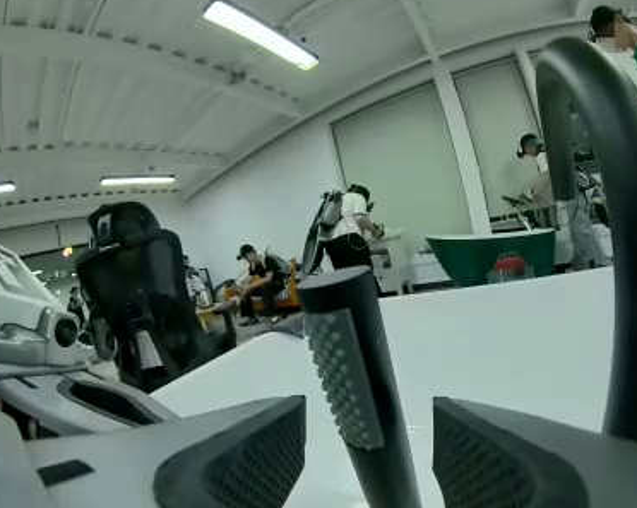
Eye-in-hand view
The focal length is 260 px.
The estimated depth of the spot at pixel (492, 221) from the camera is 265 centimetres.
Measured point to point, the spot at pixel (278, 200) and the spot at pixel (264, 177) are 52 centimetres apart.
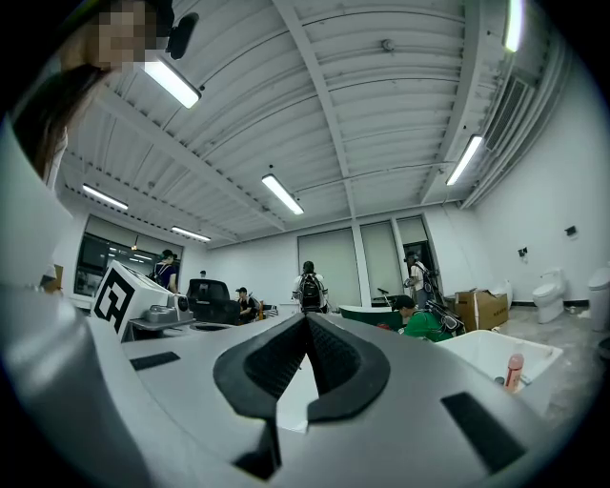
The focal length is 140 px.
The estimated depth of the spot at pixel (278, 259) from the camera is 416 centimetres.
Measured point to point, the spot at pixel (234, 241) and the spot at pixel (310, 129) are 427 centimetres apart.
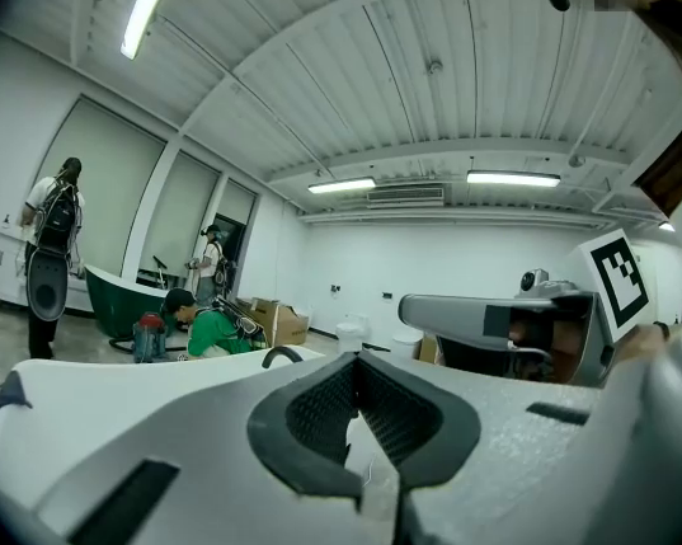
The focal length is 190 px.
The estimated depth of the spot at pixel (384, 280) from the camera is 372 centimetres.
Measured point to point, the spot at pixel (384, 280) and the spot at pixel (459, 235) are 167 centimetres apart.
